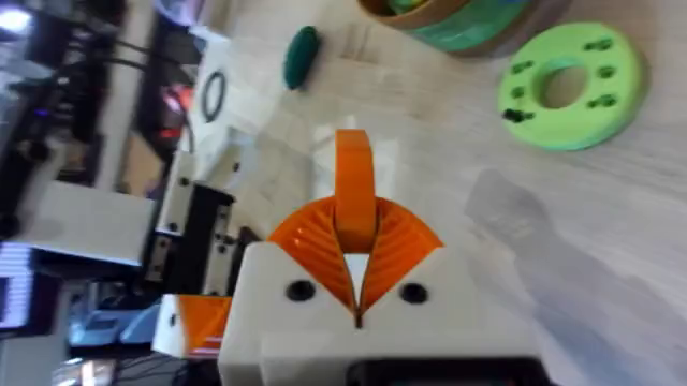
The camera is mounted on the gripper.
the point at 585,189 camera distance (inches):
10
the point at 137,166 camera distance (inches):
66
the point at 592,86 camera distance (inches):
10
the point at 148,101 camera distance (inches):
81
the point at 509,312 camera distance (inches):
11
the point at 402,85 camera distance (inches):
16
